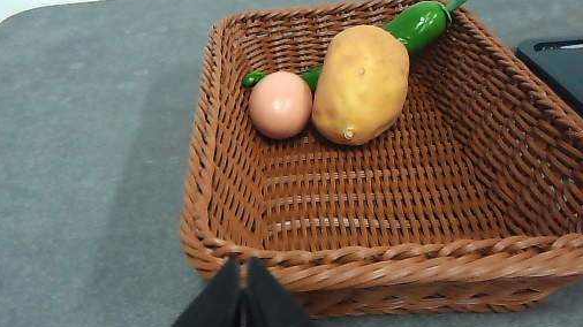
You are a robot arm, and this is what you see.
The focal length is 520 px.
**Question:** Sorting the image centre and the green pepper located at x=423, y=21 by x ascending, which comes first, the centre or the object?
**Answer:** The centre.

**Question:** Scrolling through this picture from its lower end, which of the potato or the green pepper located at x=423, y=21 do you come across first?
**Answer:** The potato.

